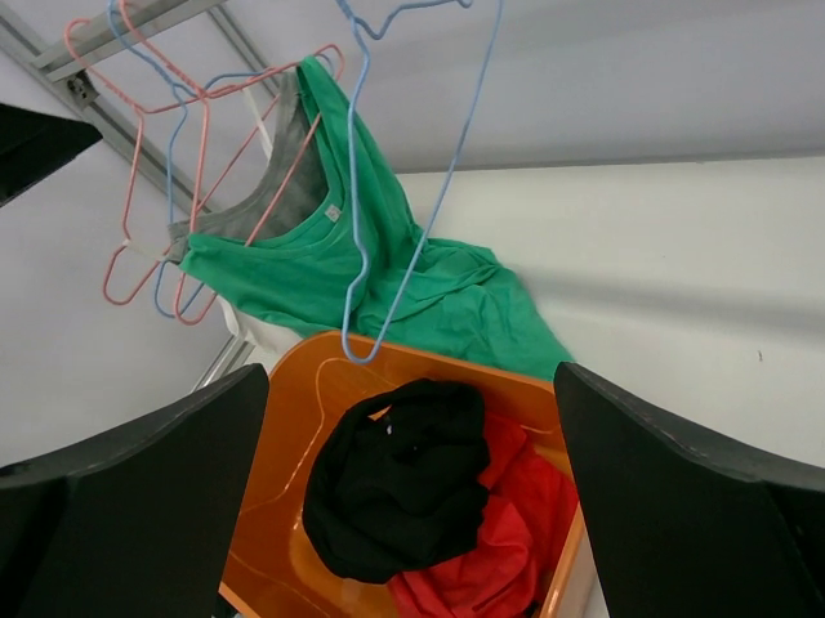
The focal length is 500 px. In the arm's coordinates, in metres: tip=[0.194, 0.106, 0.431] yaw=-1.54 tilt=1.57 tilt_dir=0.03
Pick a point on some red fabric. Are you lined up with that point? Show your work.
Red fabric: at (491, 582)
Going straight down, the gripper lands at: (629, 606)
Gap right in the picture ≈ -0.091 m
Gap up in the picture ≈ 0.011 m
Picture right, in the arm's axes = (cos(yaw), sin(yaw)) = (cos(-1.54), sin(-1.54)) = (0.031, -1.000)
Picture up, in the arm's axes = (-sin(yaw), cos(yaw)) = (1.000, 0.031)
Move = gap right × picture right + gap up × picture up = -0.091 × (0.031, -1.000) + 0.011 × (1.000, 0.031) = (0.008, 0.091) m
Goal = tip + move = (0.194, 0.106) + (0.008, 0.091) = (0.202, 0.197) m
Length of the move = √(0.008² + 0.091²) = 0.091 m
Lined up (within 0.02 m)? 0.091 ≥ 0.02, so no
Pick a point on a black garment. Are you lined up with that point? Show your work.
Black garment: at (396, 501)
Going straight down, the gripper lands at: (629, 606)
Gap right in the picture ≈ -0.131 m
Gap up in the picture ≈ 0.056 m
Picture right, in the arm's axes = (cos(yaw), sin(yaw)) = (cos(-1.54), sin(-1.54)) = (0.031, -1.000)
Picture up, in the arm's axes = (-sin(yaw), cos(yaw)) = (1.000, 0.031)
Move = gap right × picture right + gap up × picture up = -0.131 × (0.031, -1.000) + 0.056 × (1.000, 0.031) = (0.052, 0.133) m
Goal = tip + move = (0.194, 0.106) + (0.052, 0.133) = (0.246, 0.239) m
Length of the move = √(0.052² + 0.133²) = 0.143 m
Lined up (within 0.02 m)? 0.143 ≥ 0.02, so no
